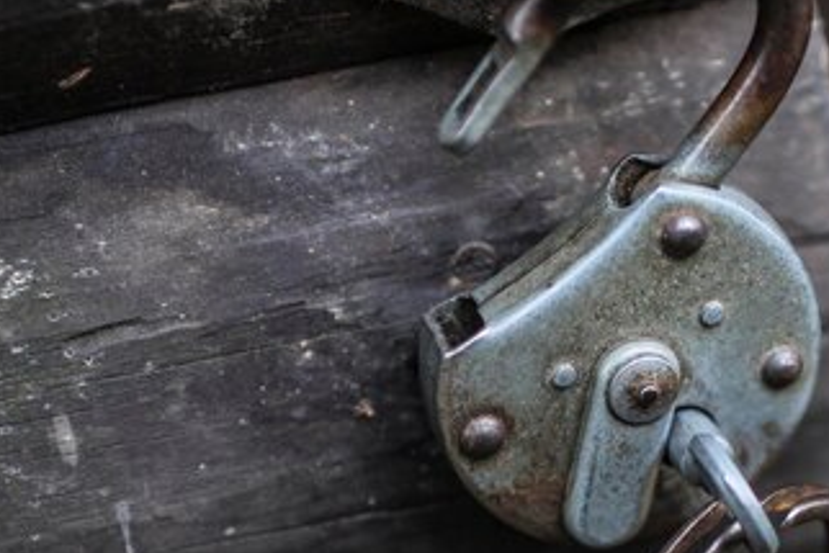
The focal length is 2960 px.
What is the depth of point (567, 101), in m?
0.490
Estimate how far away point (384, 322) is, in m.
0.486
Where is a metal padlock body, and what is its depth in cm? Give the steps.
Pixel: (606, 304)
Edge pixels: (436, 423), (801, 263)
Apparent size = √((801 - 436)² + (423 - 263)²) = 399 px
Actual size ≈ 6.3 cm
Distance from the camera = focal length · actual size / apparent size = 2960 · 6.3 / 399 = 46.7 cm
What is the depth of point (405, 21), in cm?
47.4
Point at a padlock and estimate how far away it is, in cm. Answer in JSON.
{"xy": [637, 281], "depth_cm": 46.6}
